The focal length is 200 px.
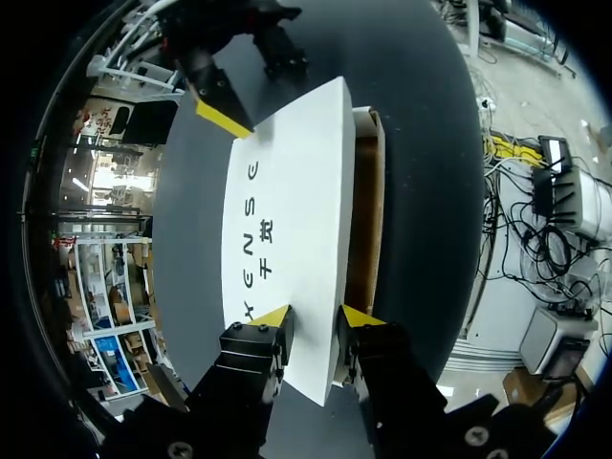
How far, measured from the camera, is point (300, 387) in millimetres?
117

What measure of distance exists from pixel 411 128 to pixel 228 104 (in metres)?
0.137

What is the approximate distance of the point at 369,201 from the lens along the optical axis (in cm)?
13.6

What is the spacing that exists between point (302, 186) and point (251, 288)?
3.37 inches

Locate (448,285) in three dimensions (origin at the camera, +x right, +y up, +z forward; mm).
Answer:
(99, -36, 122)

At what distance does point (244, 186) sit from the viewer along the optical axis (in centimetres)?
15.0

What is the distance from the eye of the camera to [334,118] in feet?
0.318

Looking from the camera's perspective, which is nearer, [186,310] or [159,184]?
[186,310]

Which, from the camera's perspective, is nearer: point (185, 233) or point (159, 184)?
point (185, 233)

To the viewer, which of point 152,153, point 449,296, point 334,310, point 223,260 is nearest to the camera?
point 334,310

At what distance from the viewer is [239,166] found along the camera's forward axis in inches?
6.14

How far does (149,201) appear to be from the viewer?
116.57 inches

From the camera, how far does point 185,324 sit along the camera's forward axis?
35.6 centimetres

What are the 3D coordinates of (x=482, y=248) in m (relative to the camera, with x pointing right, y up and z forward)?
(0.682, -0.048, 0.612)

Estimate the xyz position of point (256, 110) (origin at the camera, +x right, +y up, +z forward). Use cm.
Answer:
(-8.0, 17.3, 22.9)

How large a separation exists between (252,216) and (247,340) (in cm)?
9.1

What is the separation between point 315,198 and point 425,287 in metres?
0.104

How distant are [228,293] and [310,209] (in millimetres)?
119

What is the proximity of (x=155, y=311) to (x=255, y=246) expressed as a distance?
2.425 meters

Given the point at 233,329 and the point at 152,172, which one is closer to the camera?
the point at 233,329

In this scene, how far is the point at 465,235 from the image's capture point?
0.382ft

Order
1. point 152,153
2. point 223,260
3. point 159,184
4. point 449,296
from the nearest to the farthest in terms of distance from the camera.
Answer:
1. point 449,296
2. point 223,260
3. point 159,184
4. point 152,153

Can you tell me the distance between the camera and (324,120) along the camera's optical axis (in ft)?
0.331
